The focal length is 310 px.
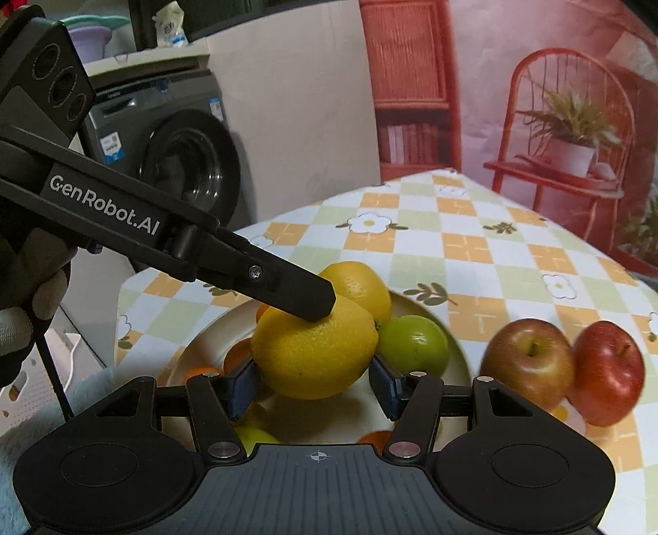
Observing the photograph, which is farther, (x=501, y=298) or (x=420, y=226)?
(x=420, y=226)

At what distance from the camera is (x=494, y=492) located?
0.124 feet

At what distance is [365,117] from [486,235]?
799 mm

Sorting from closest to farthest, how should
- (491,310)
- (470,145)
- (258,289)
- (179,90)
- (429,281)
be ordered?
1. (258,289)
2. (491,310)
3. (429,281)
4. (470,145)
5. (179,90)

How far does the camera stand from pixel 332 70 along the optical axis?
85.6 centimetres

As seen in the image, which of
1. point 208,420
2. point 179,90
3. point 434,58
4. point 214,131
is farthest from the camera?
point 214,131

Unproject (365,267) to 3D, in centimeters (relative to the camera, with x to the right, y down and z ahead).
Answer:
(3.5, -1.4, 21.1)

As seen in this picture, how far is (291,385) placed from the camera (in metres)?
0.125

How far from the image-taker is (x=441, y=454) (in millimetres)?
52

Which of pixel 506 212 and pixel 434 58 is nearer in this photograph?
pixel 506 212

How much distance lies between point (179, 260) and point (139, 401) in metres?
0.040

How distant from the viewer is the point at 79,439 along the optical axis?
0.048m

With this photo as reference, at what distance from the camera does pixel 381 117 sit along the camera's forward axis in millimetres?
658

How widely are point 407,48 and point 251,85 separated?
681 millimetres

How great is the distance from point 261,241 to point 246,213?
102.0 centimetres

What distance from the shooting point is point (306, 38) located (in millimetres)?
800

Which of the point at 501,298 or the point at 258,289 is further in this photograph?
the point at 501,298

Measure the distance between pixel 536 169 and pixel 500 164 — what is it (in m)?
0.105

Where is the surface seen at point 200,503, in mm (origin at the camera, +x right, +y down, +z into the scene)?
(-20, 37, 41)

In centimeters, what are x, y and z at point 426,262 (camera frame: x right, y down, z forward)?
(11.3, -2.6, 29.7)

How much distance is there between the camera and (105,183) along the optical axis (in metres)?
0.060

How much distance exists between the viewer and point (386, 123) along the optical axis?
664mm

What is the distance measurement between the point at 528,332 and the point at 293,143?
1128 millimetres
